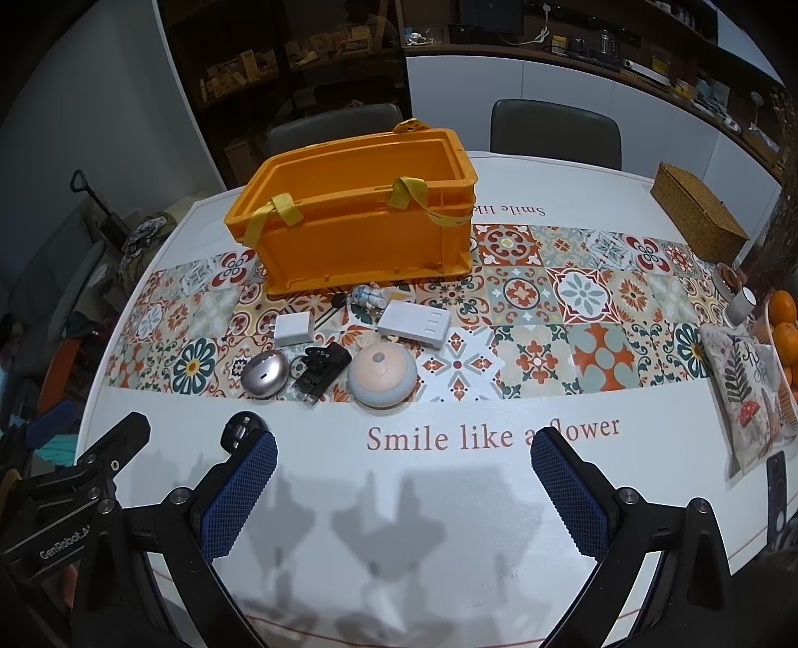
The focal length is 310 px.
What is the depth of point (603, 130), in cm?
52.5
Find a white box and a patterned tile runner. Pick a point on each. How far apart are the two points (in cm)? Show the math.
White box: pixel (295, 327), depth ≈ 36.0 cm
Patterned tile runner: pixel (555, 311), depth ≈ 35.9 cm
Gap in the image plane ≈ 32.8 cm
Depth gap = 36.0 - 35.9 = 0.1 cm
Straight-line distance = √(gap in the image plane² + depth gap²) = √(32.8² + 0.1²) = 32.8 cm
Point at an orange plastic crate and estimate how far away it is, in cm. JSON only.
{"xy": [347, 239], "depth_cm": 34.6}
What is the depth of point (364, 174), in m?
0.430
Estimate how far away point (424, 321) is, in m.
0.347
